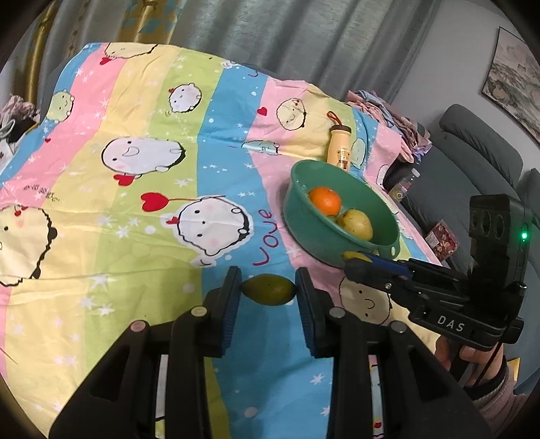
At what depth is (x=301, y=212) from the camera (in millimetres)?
269

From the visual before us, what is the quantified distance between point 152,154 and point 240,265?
0.878 feet

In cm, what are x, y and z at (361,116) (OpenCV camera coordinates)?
(32.8, -37.8, 63.2)

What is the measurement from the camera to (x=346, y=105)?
1.981 feet

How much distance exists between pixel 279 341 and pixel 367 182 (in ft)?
2.249

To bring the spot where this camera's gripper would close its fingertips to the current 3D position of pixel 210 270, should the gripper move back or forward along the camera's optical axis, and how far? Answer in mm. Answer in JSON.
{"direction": "forward", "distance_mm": 86}

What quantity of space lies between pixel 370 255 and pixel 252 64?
914 millimetres

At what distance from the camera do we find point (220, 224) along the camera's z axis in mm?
271

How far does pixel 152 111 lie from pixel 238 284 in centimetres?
45.6

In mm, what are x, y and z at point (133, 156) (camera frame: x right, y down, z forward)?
(-245, -114, 298)

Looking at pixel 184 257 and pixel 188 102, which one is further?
pixel 188 102

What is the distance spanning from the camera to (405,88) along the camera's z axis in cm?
102.4

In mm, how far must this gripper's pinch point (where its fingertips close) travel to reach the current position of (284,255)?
149

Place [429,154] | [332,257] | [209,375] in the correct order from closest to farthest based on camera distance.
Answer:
[209,375] → [332,257] → [429,154]

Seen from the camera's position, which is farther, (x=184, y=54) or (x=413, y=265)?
(x=184, y=54)

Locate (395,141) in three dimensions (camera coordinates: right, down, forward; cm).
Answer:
(47.9, -30.3, 64.9)

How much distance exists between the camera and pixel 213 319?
75 mm

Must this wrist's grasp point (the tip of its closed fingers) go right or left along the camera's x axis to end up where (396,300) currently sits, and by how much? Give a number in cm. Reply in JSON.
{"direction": "right", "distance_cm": 8.8}

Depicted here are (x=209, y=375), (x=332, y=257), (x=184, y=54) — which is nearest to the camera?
(x=209, y=375)

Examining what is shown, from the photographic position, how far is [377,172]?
2.406 feet

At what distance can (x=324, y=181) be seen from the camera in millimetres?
391

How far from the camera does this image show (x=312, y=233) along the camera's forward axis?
26.5cm

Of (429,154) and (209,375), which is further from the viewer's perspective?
(429,154)

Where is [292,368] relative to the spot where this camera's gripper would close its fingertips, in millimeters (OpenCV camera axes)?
(21, 107, 31)

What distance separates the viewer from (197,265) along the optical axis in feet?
0.703

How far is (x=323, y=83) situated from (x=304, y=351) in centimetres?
120.5

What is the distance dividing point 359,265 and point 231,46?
0.945 m
